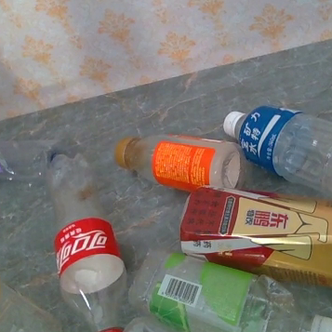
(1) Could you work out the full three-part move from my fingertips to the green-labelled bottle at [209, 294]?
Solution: right 2.5 cm, down 15.3 cm and forward 12.4 cm
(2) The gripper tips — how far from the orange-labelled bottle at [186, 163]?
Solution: 27.1 cm
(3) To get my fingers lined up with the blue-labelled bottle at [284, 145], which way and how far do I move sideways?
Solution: right 10.0 cm
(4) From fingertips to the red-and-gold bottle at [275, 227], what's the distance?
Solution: 20.5 cm
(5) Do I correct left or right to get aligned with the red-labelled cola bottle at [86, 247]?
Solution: left
